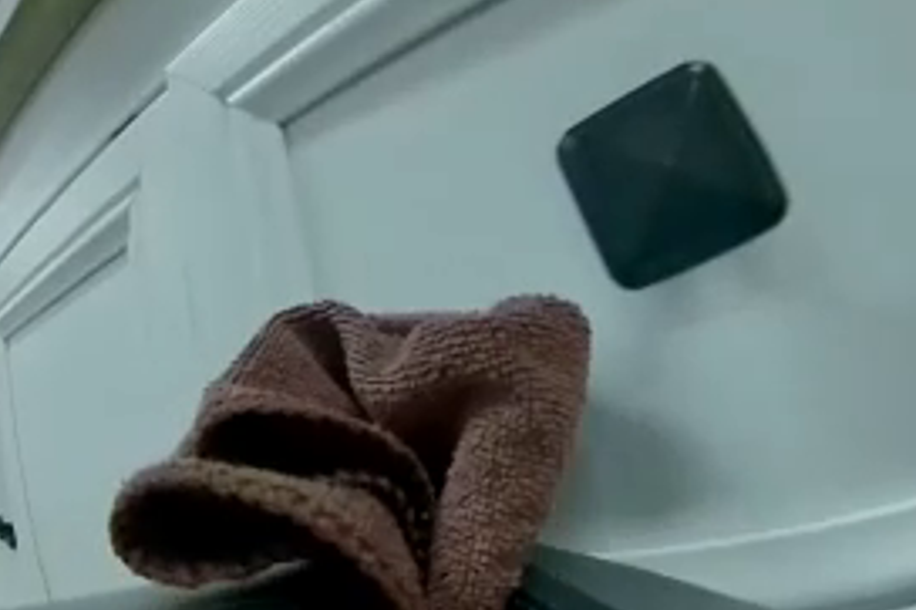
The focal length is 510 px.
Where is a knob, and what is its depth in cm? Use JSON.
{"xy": [668, 176], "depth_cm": 7.7}
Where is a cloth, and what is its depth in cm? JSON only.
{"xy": [368, 561], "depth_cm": 7.3}
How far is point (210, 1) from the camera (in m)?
0.167
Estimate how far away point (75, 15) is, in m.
0.224
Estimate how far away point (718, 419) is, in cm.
8.8
